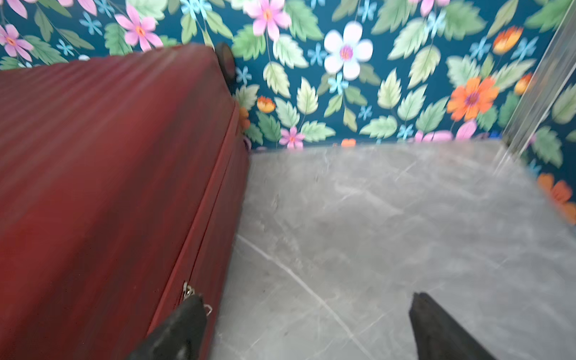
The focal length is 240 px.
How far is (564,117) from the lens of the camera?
368 mm

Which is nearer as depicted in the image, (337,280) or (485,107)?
(337,280)

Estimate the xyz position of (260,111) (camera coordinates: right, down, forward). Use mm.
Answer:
(-57, -142, 526)

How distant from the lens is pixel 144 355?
0.07 meters

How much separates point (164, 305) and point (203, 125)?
0.650 ft

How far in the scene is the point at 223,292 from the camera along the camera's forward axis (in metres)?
0.37

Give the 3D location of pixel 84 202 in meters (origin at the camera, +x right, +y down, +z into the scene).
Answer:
(-0.141, 0.014, 0.179)

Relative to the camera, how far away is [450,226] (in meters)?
0.36

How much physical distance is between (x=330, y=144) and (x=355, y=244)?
250 mm

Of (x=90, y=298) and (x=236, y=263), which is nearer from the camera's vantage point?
(x=90, y=298)

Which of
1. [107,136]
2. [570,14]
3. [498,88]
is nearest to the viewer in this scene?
[107,136]

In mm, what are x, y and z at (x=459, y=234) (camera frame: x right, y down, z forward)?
(262, 77, 351)

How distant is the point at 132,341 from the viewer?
0.658 feet

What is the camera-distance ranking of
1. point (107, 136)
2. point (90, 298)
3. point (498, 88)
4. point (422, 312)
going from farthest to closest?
point (498, 88) → point (107, 136) → point (90, 298) → point (422, 312)

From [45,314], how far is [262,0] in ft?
1.41

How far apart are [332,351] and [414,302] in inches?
9.94

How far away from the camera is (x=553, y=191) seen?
15.72 inches

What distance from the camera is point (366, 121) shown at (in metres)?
0.50

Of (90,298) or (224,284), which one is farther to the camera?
(224,284)

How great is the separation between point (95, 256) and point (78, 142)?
0.10m

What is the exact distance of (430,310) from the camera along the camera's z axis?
0.260 feet

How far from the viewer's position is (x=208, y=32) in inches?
17.07

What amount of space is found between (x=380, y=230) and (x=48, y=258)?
1.213ft
